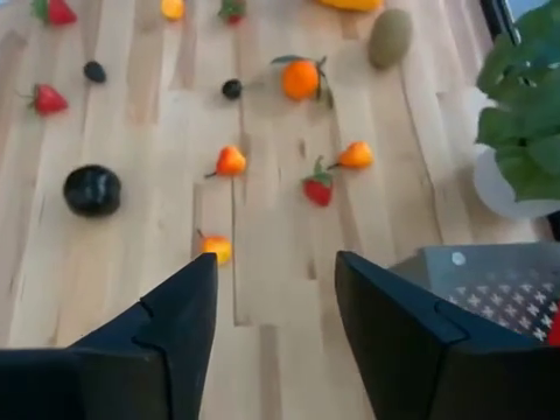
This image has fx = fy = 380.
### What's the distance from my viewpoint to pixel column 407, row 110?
19.2 inches.

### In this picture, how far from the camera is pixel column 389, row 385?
3.1 inches.

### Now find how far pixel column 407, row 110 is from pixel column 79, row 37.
17.1 inches.

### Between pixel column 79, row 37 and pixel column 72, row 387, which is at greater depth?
Pixel column 79, row 37.

